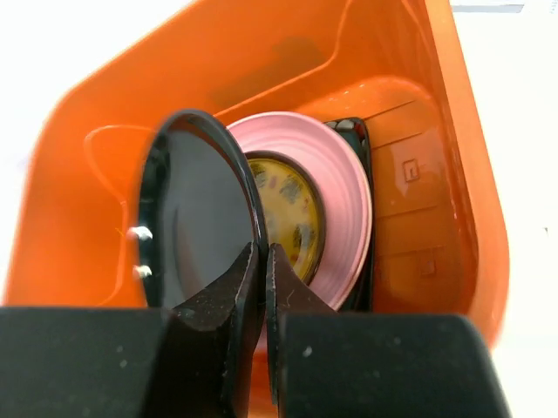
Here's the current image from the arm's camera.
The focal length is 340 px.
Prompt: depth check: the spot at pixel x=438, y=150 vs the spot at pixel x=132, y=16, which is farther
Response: The farther one is the spot at pixel x=132, y=16.

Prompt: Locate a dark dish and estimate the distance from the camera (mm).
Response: x=361, y=131, 288 mm

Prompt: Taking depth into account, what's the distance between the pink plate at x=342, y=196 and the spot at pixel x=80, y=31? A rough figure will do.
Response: About 447 mm, straight-line.

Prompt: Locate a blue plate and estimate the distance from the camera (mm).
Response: The camera can't see the blue plate from here.

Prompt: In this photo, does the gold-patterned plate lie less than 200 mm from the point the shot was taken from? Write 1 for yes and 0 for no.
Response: 0

